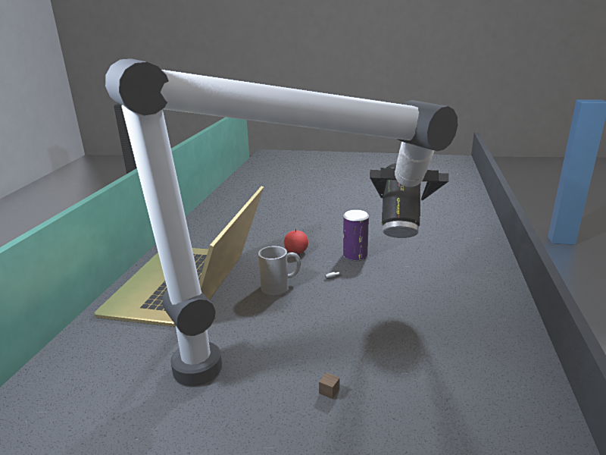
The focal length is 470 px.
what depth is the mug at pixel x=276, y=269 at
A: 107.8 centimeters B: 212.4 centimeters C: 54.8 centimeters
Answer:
A
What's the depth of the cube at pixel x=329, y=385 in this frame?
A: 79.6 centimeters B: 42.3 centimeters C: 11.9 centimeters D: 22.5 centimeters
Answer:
A
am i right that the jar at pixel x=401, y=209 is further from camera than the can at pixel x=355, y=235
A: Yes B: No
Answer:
B
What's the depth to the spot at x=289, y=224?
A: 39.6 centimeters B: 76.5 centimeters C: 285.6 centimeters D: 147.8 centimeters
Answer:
D
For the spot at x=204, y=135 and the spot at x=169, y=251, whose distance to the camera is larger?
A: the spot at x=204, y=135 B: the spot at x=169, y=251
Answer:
A
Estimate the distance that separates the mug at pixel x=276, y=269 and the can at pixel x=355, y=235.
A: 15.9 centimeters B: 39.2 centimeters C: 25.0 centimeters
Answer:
C
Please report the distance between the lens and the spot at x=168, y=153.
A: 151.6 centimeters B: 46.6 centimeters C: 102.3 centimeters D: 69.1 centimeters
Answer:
D
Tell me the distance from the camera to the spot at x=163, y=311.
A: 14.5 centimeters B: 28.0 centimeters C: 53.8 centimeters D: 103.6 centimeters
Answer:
D
